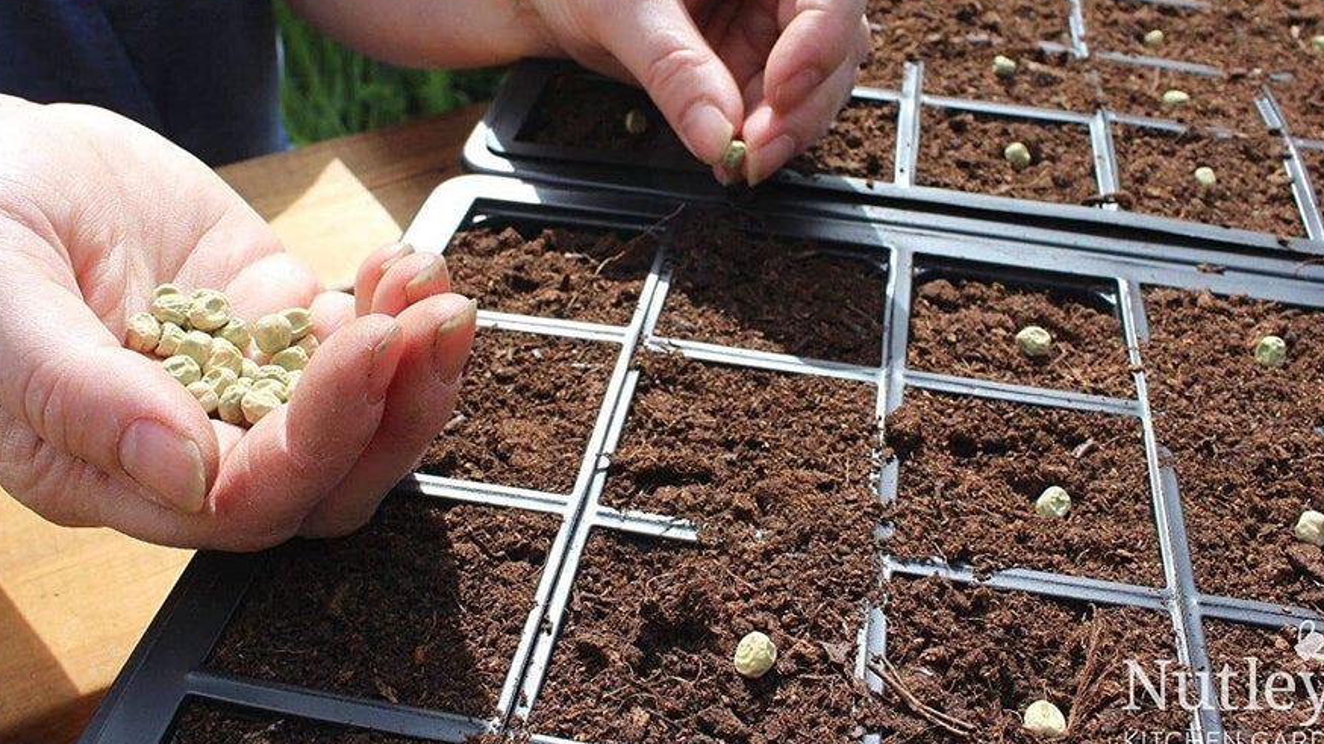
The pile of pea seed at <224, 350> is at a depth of 39.9 centimetres.
